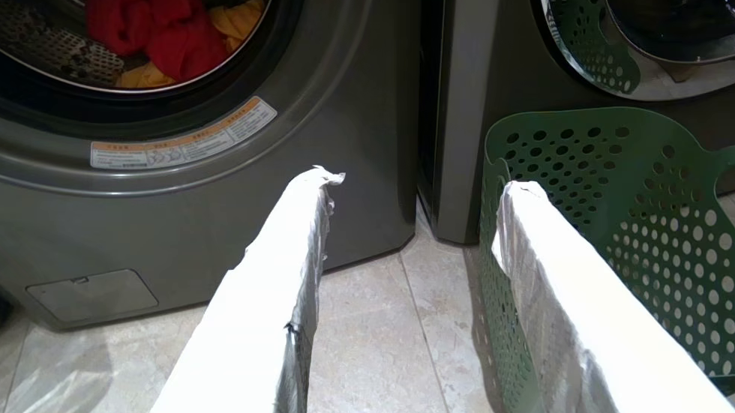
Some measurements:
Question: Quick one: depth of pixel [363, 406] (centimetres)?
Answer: Approx. 71.7 cm.

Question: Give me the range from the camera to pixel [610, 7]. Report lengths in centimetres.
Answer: Approx. 55.9 cm.

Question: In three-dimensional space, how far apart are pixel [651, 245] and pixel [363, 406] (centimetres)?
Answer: Approx. 47.9 cm.

